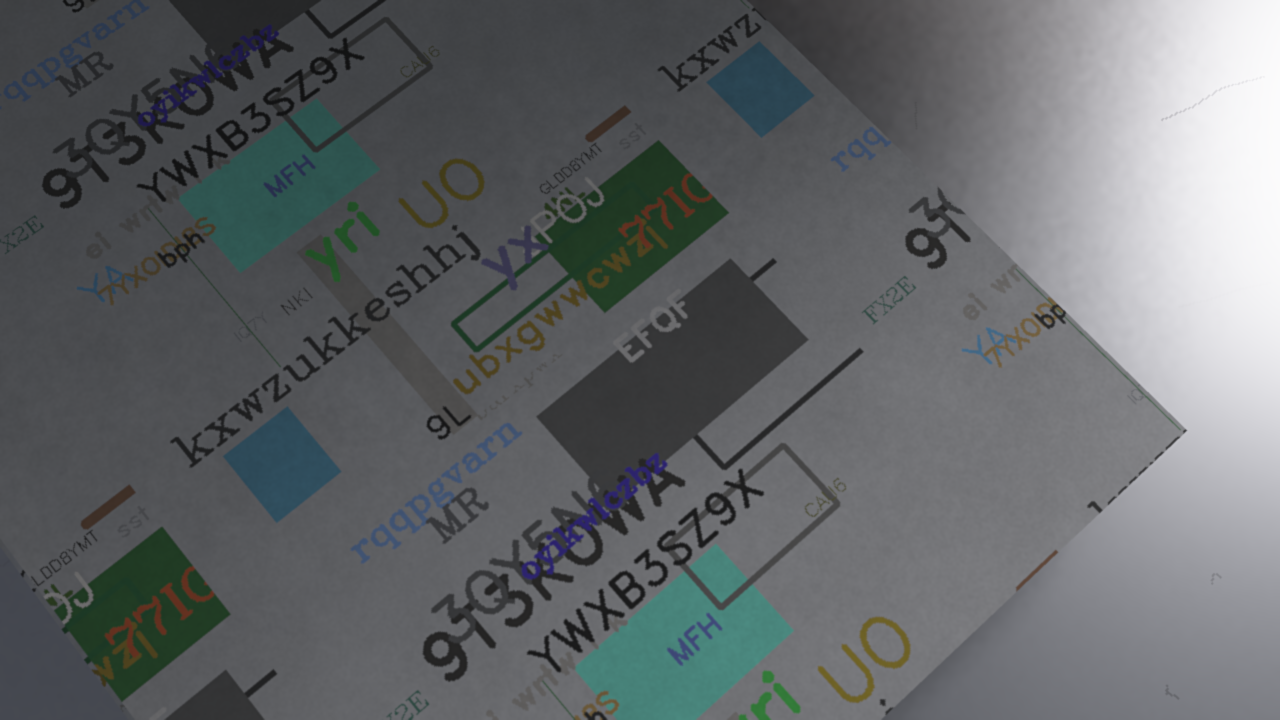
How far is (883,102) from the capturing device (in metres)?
0.302

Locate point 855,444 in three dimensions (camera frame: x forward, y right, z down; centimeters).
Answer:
(25.1, 3.8, 1.5)

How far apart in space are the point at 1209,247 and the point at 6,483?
0.235m

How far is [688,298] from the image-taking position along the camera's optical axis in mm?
260

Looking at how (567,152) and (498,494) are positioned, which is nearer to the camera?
(498,494)

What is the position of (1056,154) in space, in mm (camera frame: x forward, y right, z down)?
(299, 87, -43)

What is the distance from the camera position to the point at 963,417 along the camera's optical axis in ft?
0.831

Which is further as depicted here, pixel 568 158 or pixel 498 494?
pixel 568 158

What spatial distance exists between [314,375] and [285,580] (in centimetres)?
3.7

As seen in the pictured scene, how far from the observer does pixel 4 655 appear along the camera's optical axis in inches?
10.32

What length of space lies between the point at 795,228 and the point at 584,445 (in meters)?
0.057

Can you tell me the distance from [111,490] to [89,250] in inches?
1.80

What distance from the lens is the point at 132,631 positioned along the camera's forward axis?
23.8cm

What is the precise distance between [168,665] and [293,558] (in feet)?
0.086

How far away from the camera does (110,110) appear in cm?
27.0

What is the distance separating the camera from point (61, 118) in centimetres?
26.9

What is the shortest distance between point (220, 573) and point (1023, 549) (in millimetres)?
137

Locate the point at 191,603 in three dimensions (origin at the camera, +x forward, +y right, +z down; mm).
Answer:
(240, -75, 41)

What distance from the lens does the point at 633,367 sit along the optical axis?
255mm

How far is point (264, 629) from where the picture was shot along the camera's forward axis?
0.784 ft
